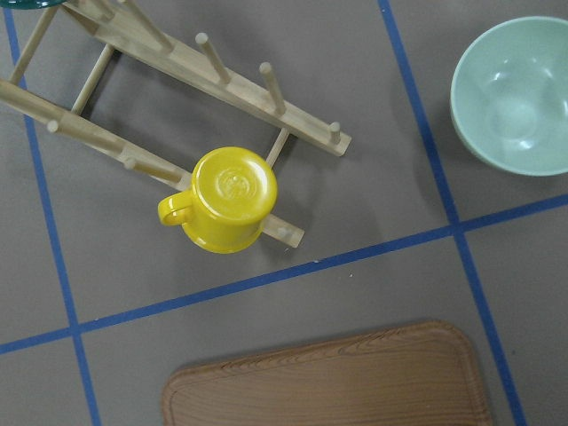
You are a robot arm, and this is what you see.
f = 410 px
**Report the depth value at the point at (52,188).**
45.3 cm

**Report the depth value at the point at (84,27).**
42.6 cm

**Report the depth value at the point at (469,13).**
40.3 cm

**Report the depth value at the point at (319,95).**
41.8 cm

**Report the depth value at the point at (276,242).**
41.5 cm

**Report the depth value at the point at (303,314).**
40.7 cm

